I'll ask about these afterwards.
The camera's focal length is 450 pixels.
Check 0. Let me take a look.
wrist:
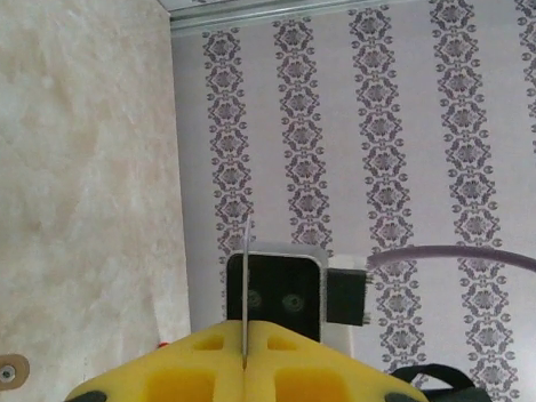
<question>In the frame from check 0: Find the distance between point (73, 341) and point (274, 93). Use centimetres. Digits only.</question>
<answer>54.5</answer>
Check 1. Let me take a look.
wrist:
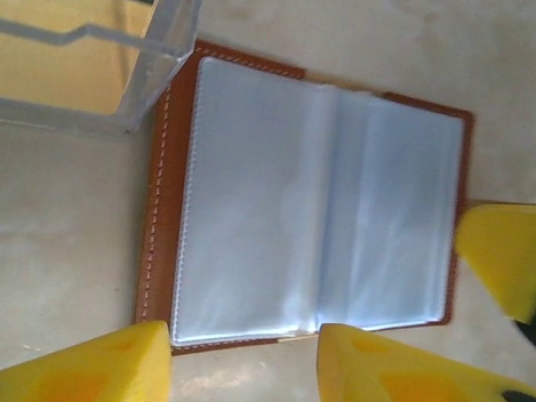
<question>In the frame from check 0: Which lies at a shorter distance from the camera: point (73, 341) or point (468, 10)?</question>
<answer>point (73, 341)</answer>
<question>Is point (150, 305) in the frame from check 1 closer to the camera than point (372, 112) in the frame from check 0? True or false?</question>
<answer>true</answer>
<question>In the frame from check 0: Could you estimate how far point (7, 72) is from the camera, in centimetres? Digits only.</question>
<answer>33.3</answer>
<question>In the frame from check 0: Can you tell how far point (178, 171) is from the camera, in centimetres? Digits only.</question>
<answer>72.8</answer>
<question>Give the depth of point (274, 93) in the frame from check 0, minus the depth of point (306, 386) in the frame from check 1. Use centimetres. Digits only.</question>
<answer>60.9</answer>
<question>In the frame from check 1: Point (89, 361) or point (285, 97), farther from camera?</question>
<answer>point (285, 97)</answer>
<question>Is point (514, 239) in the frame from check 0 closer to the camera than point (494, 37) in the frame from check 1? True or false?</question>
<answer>false</answer>
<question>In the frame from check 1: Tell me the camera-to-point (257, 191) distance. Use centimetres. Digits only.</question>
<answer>16.0</answer>
